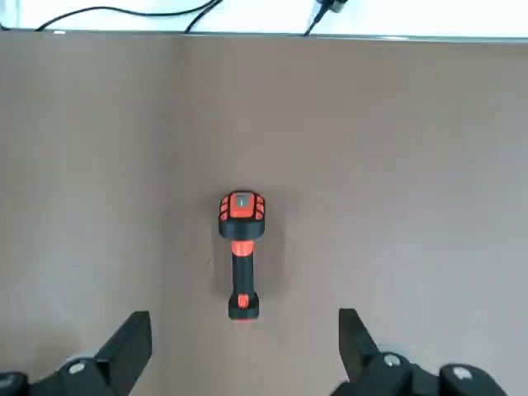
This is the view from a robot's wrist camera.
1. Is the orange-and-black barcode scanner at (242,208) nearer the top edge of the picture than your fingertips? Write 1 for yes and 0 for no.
1
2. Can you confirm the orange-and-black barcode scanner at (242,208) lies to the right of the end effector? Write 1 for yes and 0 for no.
0
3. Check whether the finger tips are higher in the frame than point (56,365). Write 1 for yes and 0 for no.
1
